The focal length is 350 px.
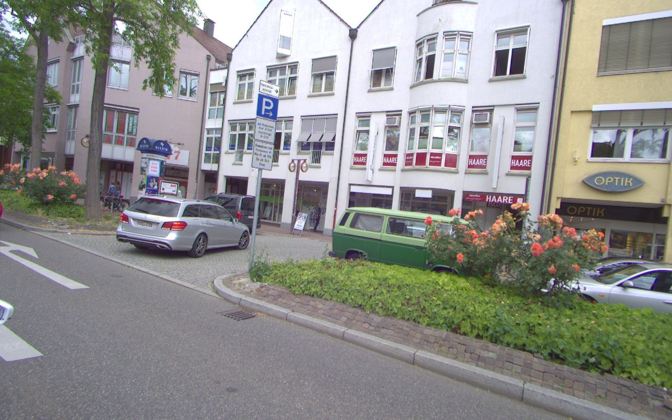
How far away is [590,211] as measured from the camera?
1583 cm

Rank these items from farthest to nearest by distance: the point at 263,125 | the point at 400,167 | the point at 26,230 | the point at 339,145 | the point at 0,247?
1. the point at 339,145
2. the point at 400,167
3. the point at 26,230
4. the point at 0,247
5. the point at 263,125

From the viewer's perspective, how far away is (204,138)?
27782 millimetres

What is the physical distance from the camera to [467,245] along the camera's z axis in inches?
250

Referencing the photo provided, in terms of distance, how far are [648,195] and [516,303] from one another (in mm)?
12572

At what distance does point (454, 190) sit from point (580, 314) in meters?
12.8

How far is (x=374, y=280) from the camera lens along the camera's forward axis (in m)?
5.87

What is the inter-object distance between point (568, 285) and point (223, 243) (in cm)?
887

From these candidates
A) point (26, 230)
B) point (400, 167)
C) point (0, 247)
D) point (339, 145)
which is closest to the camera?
point (0, 247)

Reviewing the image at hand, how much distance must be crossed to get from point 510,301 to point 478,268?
141 cm

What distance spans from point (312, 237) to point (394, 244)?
9.95m

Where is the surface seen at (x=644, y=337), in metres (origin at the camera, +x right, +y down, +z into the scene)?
(3.61, 1.33, 4.06)

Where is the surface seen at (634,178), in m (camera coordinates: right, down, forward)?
(11.34, -1.50, 13.18)

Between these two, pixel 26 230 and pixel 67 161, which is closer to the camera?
pixel 26 230

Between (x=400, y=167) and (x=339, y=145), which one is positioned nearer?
(x=400, y=167)

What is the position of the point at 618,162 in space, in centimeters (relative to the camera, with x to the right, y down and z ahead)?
(1108, -215, 1359)

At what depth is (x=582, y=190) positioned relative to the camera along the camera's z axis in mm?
14143

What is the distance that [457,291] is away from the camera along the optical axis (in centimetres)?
549

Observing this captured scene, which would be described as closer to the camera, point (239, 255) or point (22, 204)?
point (239, 255)

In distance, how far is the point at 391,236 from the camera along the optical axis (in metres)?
9.18

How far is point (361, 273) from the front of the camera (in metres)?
6.31

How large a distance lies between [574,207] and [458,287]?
46.1 ft

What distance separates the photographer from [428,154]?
55.6ft
